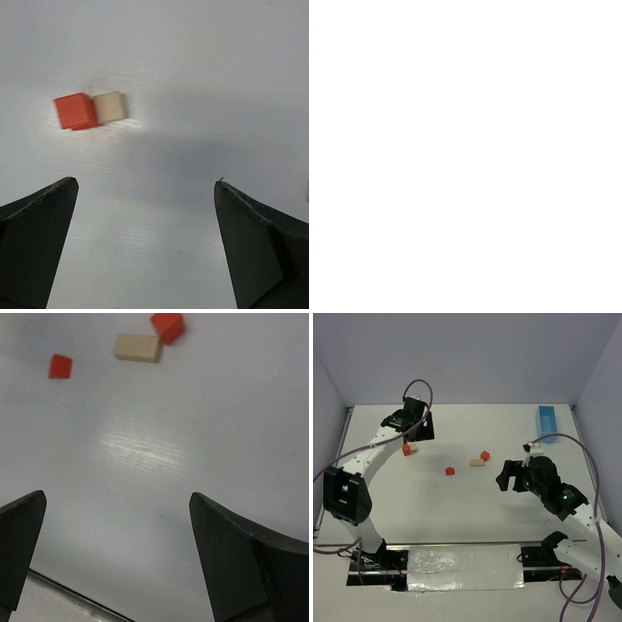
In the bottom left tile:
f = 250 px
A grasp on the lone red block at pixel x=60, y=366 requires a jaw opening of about 3.0 centimeters.
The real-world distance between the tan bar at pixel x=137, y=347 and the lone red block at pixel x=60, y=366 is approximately 12.0 centimeters.
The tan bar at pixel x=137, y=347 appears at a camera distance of 32.0 centimeters.
